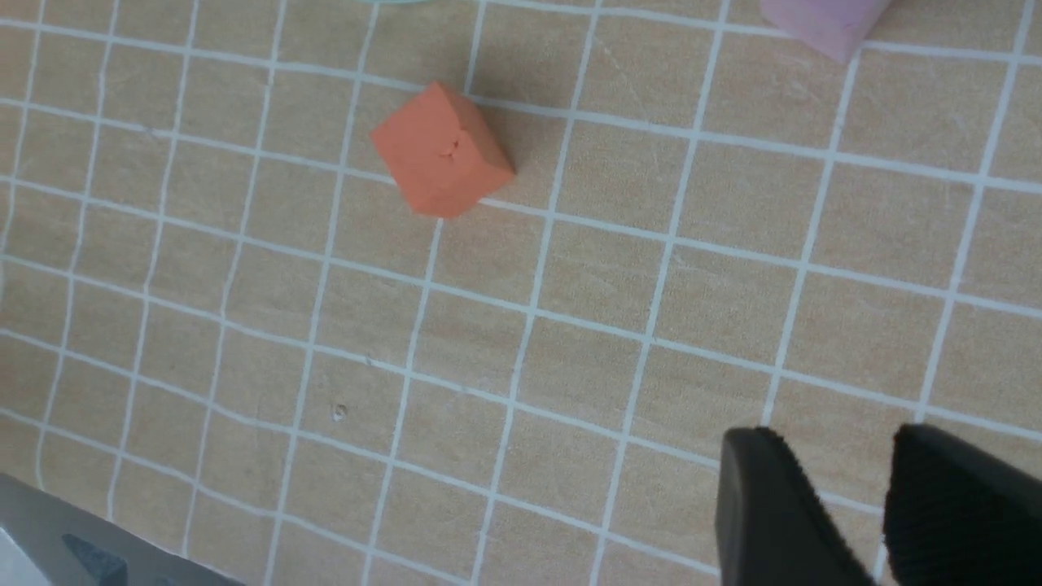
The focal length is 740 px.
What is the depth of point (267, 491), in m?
0.342
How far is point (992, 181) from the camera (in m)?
0.248
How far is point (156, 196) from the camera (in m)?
0.357
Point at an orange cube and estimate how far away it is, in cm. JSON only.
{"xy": [439, 150], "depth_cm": 27.4}
